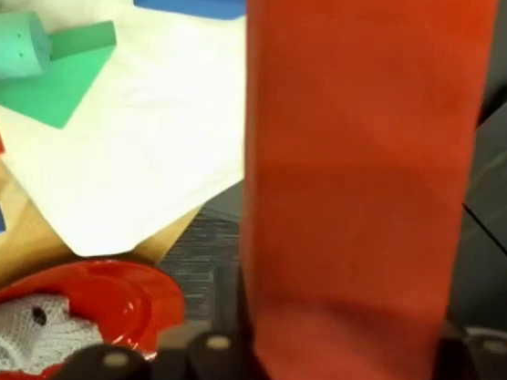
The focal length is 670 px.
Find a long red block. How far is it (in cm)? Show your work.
Position in the image: (367, 140)
Opposite edges: (246, 184), (464, 191)
Apparent size = √((464 − 246)² + (191 − 184)²) = 218 px
Physical size ≈ 3.8 cm
Depth = focal length × physical size ÷ apparent size = 670 × 3.8 ÷ 218 = 11.7 cm
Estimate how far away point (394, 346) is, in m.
0.13
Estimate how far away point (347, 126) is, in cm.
11.5
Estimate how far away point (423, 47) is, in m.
0.11
